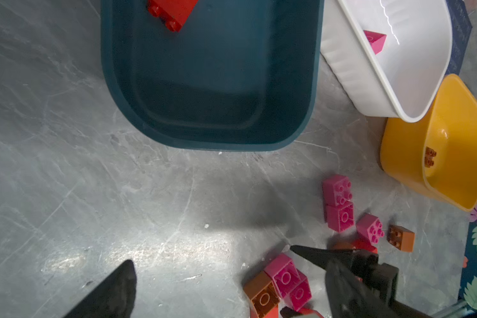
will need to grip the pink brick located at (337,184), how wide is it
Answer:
3.8 centimeters
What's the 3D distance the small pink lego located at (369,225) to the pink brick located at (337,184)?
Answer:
10.4 centimeters
